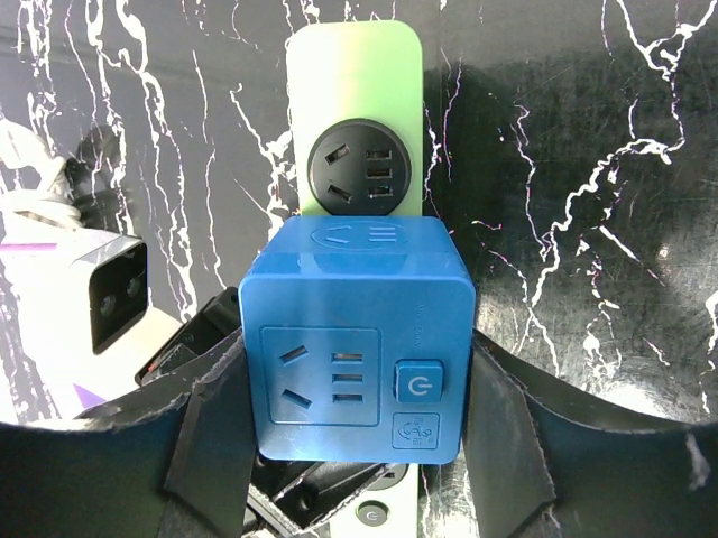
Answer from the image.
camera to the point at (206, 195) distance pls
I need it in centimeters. 28.7 centimeters
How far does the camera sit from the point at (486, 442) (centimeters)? 10.4 centimeters
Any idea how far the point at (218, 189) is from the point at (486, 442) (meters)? 0.235 meters
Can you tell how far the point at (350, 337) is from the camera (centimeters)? 10.8 centimeters
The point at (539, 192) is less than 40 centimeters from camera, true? Yes
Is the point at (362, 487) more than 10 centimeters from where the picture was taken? Yes
